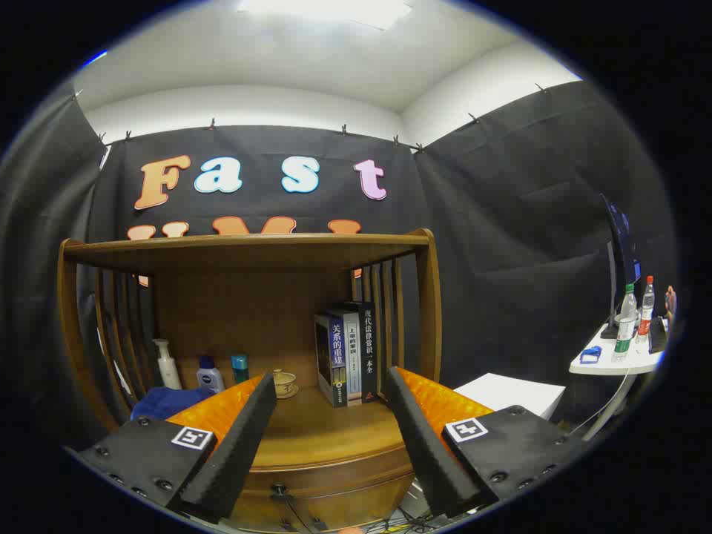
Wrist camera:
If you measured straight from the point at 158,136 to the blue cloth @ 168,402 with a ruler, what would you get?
1.453 m

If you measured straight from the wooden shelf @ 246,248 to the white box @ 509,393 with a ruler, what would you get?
0.864 m

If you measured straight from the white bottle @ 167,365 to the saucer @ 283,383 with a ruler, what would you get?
0.290 m

